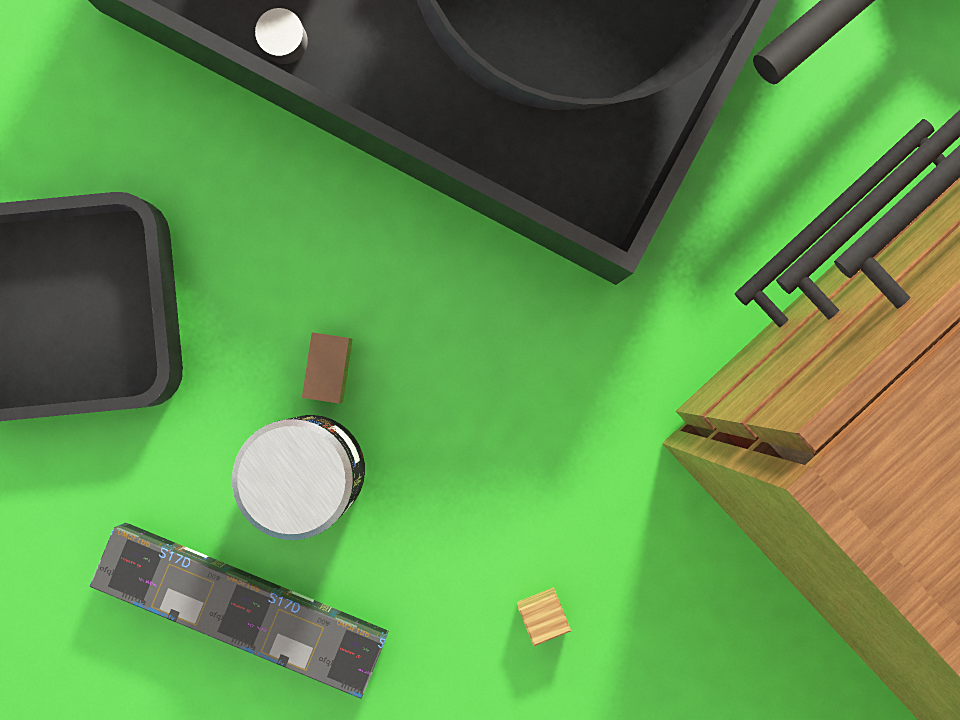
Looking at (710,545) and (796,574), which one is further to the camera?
(710,545)

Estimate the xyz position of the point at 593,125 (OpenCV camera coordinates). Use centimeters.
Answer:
(7.7, -16.0, 103.6)

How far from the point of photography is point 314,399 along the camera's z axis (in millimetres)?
1008

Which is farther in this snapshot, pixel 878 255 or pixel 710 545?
pixel 710 545

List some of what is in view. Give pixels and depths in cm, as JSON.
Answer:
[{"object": "box", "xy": [239, 609], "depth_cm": 99.9}, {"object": "cap", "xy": [281, 36], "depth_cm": 100.8}]

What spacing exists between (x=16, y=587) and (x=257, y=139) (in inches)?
13.66

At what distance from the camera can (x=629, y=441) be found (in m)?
1.037

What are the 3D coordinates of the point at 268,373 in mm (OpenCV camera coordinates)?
(-144, 9, 1037)

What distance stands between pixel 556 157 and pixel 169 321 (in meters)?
0.283

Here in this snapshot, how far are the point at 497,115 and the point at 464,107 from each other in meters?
0.023

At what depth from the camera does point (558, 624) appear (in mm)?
1003

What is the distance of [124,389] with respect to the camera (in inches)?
40.71

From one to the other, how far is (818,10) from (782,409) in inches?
12.99

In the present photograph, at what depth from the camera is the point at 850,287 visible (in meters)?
0.867

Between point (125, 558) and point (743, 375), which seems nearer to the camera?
point (743, 375)

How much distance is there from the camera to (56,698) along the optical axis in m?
1.035

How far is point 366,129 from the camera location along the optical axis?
919 mm

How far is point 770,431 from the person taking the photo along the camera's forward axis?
0.695m
